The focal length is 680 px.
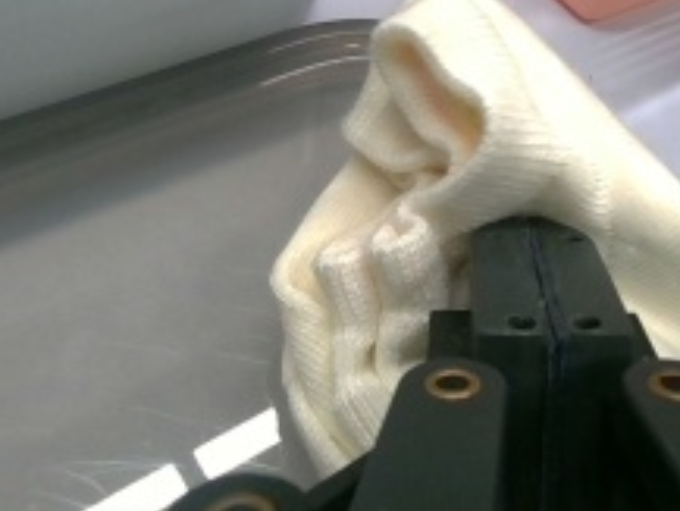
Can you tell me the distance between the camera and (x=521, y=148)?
0.277 ft

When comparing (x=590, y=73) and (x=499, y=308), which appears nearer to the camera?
(x=499, y=308)

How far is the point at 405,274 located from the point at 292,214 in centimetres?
4.9

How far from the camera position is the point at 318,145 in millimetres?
148

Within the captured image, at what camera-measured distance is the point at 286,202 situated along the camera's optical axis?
139 mm

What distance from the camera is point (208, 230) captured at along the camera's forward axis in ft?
0.439

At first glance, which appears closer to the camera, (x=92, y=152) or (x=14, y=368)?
(x=14, y=368)

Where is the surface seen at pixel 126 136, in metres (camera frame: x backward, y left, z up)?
(-0.143, 0.041, 0.024)

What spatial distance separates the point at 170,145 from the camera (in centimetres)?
14.3

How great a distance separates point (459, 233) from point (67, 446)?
0.067 metres

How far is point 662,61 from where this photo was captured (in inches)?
7.10

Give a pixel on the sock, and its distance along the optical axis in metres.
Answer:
[449, 130], 0.091 metres

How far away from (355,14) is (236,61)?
3.9 centimetres

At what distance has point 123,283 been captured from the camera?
4.98 inches

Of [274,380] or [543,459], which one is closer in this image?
[543,459]

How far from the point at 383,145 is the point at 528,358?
0.045 meters

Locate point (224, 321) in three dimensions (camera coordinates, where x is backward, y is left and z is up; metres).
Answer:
(-0.124, 0.020, -0.011)

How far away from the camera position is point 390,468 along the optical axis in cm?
5.0
